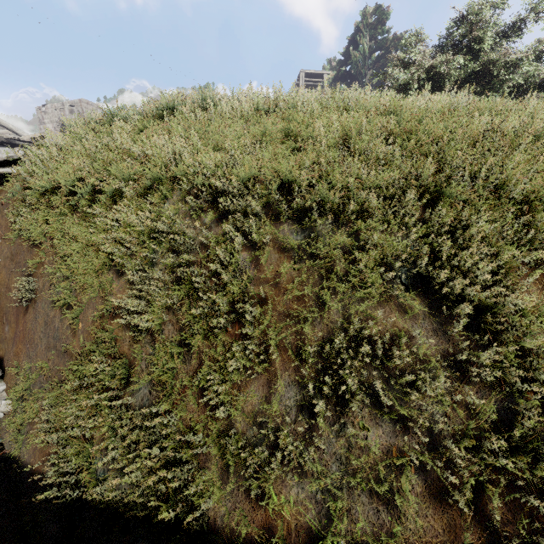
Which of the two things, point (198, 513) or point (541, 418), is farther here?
point (198, 513)

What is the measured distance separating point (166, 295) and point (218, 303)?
0.49 meters

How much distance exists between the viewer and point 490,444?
1275 millimetres

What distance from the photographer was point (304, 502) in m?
1.42

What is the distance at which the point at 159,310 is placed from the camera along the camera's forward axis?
6.92 feet

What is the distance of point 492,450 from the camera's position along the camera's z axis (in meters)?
1.38

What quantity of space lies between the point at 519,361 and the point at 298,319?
1.23 metres

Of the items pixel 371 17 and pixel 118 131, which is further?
pixel 371 17

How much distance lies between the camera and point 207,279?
2082 millimetres

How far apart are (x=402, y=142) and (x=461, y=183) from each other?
1.67 ft

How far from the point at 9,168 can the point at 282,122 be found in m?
3.34

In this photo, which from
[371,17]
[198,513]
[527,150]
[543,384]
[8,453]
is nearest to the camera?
[543,384]

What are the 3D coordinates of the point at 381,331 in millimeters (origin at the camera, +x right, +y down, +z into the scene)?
(682, 374, 1699)

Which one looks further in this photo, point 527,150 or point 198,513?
point 527,150

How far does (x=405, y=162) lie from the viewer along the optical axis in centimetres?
188

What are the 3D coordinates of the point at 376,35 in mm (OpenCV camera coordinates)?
(11209, -25484, 29281)

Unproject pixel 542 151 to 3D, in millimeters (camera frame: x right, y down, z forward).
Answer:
(1777, -789, 1785)

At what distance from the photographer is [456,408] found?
57.4 inches

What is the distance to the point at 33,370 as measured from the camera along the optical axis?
8.96ft

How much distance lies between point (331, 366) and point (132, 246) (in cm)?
177

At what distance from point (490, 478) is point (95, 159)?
3.71 m

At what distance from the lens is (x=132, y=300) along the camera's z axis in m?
2.09

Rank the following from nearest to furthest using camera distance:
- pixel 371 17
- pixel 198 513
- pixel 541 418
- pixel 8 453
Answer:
1. pixel 541 418
2. pixel 198 513
3. pixel 8 453
4. pixel 371 17
